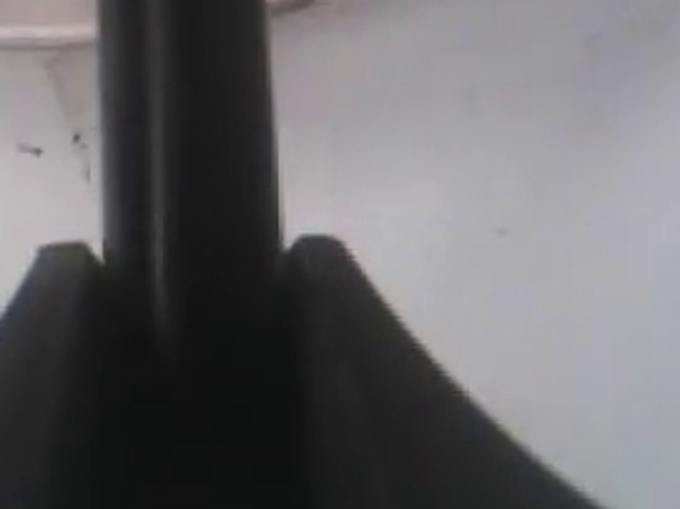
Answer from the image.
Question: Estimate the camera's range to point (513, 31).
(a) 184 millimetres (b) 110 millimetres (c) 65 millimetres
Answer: a

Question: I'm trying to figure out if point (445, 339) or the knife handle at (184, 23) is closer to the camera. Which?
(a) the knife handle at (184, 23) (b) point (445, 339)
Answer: a

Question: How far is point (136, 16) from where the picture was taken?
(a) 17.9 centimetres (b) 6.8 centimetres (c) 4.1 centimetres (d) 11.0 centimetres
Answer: d

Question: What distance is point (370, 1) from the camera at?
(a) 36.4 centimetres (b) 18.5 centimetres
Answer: b

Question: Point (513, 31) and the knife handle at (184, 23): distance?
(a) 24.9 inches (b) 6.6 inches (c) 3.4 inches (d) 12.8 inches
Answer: c

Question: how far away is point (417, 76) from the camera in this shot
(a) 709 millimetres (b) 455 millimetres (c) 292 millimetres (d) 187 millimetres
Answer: d

